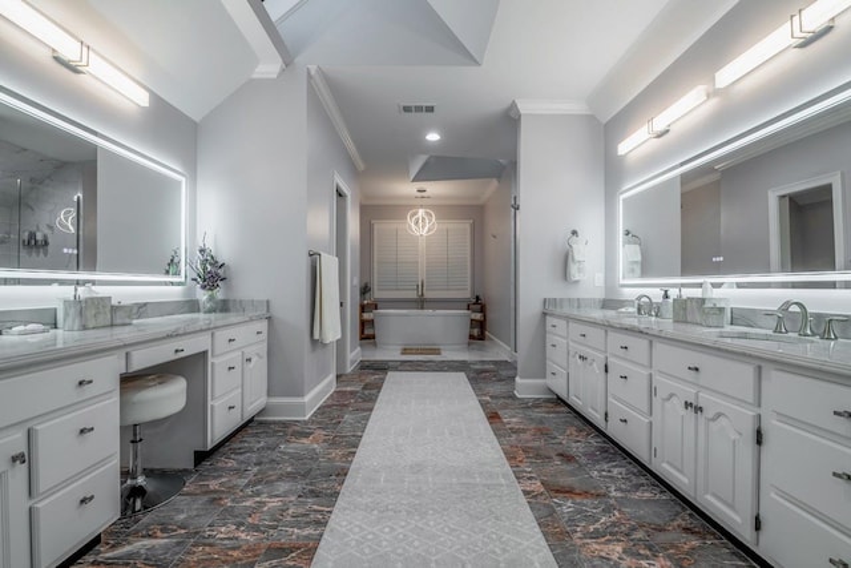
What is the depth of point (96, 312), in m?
1.972
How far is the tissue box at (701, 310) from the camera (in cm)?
223.8
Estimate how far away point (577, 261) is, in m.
3.646
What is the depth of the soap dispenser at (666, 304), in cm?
270.6
